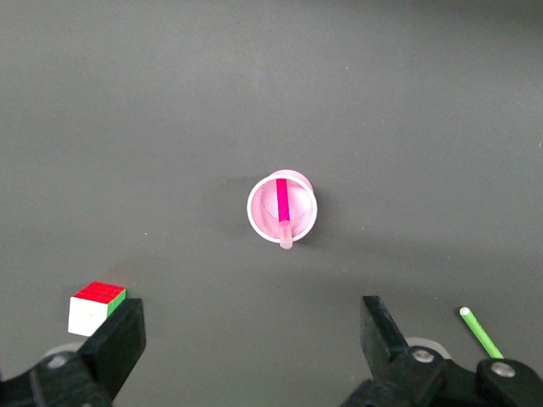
Operator: Robot self-check: advance 7 in in gripper direction; still short of the pink marker at [279, 194]?
Robot: Yep.
Operator: What left/right and up/down correction puts the pink marker at [279, 194] dead ahead of the jaws?
Robot: Right: 0.5 in; up: 0.5 in.
Operator: Find: distance between gripper tips and the pink cup.
Robot: 15.3 in.
